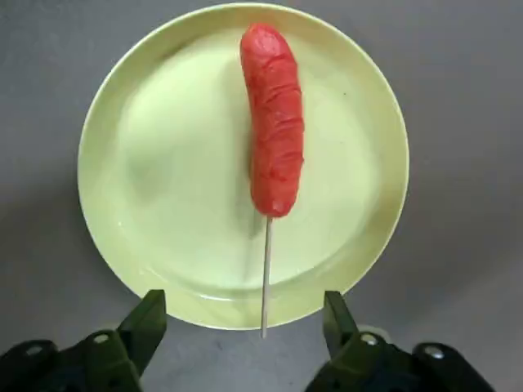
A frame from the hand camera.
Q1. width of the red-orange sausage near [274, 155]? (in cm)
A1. 2.5 cm.

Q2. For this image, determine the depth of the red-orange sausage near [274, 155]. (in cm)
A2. 16.3 cm.

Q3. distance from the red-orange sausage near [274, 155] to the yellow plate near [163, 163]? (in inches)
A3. 2.6 in.

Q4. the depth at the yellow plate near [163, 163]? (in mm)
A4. 180 mm.

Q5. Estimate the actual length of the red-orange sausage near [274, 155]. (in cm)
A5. 9.6 cm.

